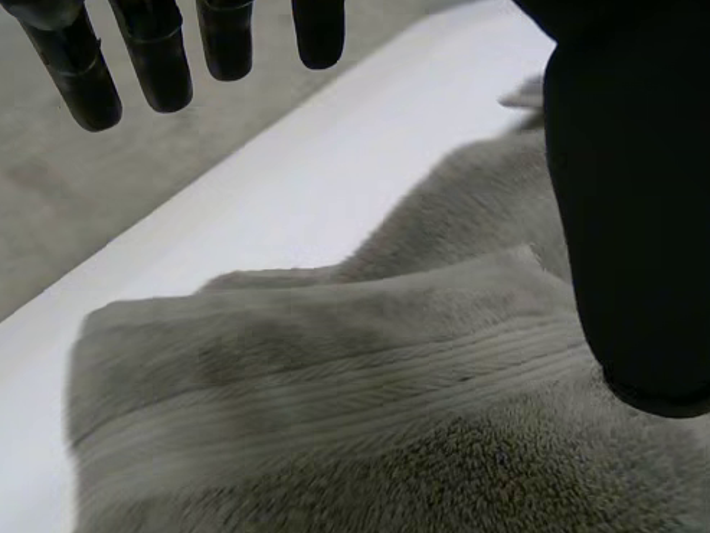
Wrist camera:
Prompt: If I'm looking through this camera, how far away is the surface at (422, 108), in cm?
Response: It's about 54.2 cm away.

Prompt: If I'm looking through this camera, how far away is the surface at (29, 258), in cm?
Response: It's about 59.0 cm away.

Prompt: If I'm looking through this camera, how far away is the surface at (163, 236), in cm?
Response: It's about 58.3 cm away.

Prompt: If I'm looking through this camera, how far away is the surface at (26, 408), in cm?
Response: It's about 41.7 cm away.

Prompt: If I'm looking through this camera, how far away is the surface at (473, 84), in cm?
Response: It's about 52.8 cm away.

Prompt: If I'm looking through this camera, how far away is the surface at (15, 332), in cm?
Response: It's about 54.4 cm away.

